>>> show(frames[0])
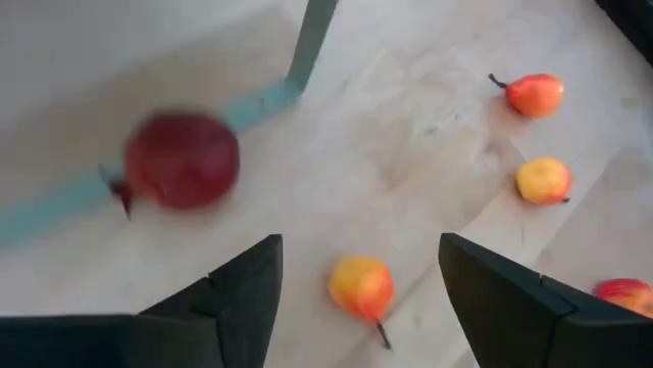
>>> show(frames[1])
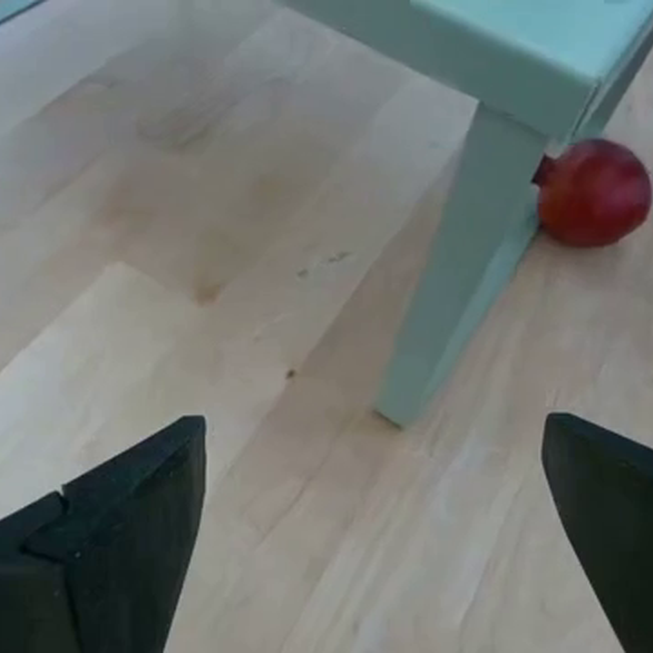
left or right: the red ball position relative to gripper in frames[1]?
right
